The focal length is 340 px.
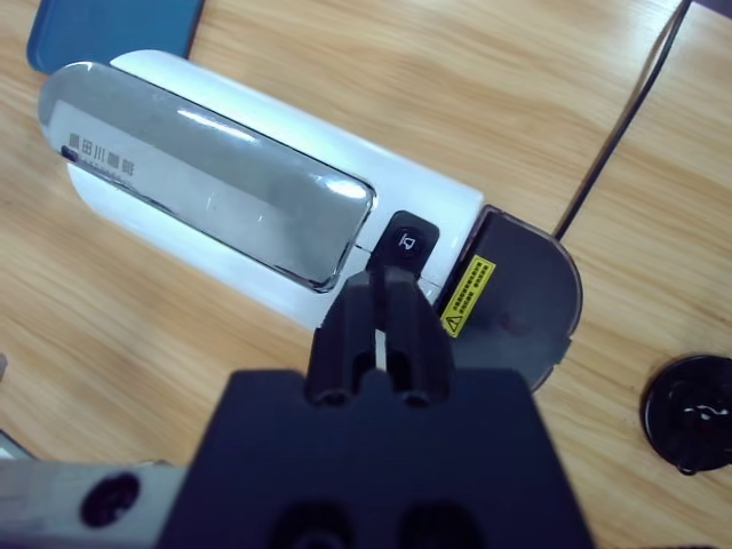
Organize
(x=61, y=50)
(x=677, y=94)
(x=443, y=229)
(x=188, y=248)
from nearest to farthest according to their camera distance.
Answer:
(x=443, y=229) < (x=188, y=248) < (x=677, y=94) < (x=61, y=50)

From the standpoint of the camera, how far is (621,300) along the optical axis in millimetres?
330

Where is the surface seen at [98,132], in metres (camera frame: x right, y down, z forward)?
(-0.128, -0.073, 0.154)

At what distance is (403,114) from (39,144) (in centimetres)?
46.9

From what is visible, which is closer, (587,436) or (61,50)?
(587,436)

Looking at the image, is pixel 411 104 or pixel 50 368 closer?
pixel 411 104

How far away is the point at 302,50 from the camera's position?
14.57 inches

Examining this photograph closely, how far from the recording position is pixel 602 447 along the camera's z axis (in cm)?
33.5

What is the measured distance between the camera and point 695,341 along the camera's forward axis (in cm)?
32.0

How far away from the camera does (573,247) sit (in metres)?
0.335

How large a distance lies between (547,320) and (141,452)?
47.6cm

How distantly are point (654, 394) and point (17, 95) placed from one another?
0.835 m

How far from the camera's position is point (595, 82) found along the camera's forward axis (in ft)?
1.074

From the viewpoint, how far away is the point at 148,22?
395 mm

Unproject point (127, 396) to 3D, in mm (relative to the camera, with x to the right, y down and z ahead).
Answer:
(-302, 128, 411)

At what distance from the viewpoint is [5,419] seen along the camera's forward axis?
44.1 cm

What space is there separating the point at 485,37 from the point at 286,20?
21.6cm

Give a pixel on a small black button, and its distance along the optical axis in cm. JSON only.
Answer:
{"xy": [411, 240], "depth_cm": 13.7}
